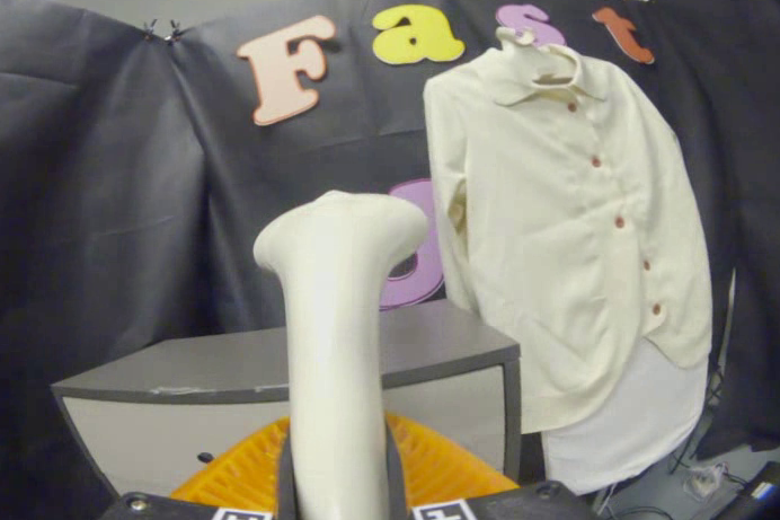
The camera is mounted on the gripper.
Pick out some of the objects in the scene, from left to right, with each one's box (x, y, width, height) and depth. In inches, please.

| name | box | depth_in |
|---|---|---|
| yellow foam letter | [372, 3, 94, 61] | 30.5 |
| white cloth | [424, 45, 288, 388] | 16.5 |

